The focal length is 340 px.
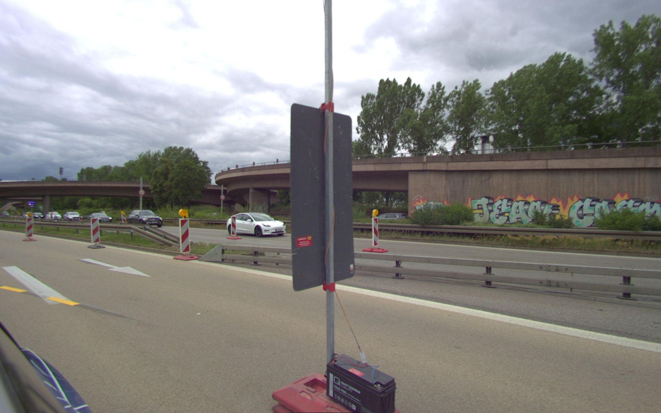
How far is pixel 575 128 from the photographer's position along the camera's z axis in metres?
32.8

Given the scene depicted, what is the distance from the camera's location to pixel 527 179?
24832 millimetres

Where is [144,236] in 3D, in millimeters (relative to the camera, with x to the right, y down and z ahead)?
(-7825, 1302, 14850)

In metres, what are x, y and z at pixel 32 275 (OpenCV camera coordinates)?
(-7.13, 1.66, 8.37)

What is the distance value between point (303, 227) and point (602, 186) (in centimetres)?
1935

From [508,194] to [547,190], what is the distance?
2.52 metres

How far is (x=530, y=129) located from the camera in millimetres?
36448

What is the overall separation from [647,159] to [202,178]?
72.1 m

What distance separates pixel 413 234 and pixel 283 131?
1615 centimetres

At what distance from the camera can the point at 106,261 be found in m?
10.6

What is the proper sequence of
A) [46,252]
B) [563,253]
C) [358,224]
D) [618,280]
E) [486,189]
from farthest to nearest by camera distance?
[486,189]
[358,224]
[46,252]
[563,253]
[618,280]

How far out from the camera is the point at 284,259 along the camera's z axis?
34.9ft

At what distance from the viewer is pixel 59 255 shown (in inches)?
487

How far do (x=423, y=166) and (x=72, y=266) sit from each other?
85.2ft

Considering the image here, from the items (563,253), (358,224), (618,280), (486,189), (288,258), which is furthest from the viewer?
(486,189)

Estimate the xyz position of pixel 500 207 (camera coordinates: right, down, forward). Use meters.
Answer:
(13.23, 0.14, 25.95)

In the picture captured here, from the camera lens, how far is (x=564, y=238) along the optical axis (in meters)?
13.0

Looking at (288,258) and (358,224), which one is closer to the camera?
(288,258)

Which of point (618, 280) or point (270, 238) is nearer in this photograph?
point (618, 280)

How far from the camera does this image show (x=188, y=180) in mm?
71837

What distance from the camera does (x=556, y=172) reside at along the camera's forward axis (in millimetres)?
23611

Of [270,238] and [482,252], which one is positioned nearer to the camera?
[482,252]

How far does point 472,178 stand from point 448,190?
2.15 meters
